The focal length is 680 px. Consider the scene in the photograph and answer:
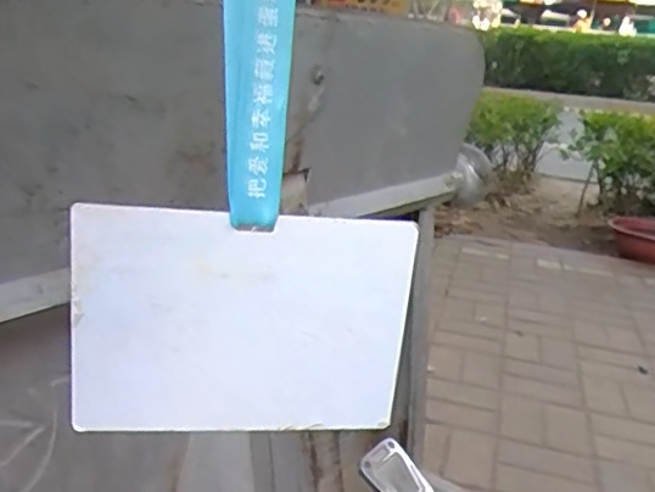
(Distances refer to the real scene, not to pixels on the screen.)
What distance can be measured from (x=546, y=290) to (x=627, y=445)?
0.842 meters

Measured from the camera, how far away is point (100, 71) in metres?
0.343

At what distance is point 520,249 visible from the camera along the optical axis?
2.635m

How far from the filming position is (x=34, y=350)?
0.409 meters

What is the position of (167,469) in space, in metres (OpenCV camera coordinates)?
(-0.126, 0.176, 0.536)

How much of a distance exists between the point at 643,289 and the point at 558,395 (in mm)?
888

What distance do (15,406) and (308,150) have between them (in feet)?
0.860

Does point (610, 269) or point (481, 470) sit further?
point (610, 269)

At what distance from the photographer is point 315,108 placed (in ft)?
1.600

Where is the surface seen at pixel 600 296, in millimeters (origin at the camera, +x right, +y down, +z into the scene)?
(878, 162, 2183)

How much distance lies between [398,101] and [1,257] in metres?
0.349

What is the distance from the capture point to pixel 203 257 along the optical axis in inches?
10.57

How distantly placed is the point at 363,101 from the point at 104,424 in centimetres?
34.2

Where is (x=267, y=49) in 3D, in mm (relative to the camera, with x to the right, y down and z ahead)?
(-21, -69, 239)

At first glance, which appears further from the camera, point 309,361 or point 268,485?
point 268,485

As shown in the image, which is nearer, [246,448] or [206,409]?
[206,409]

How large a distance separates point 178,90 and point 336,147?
17.0 cm

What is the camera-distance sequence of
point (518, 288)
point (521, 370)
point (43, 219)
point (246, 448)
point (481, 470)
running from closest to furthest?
point (43, 219) < point (246, 448) < point (481, 470) < point (521, 370) < point (518, 288)

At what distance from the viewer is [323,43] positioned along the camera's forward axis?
0.476 m

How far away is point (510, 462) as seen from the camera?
1325 mm

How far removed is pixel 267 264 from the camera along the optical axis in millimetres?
278

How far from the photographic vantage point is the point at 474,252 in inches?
98.75

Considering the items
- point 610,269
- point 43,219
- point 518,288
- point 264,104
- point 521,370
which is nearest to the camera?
point 264,104
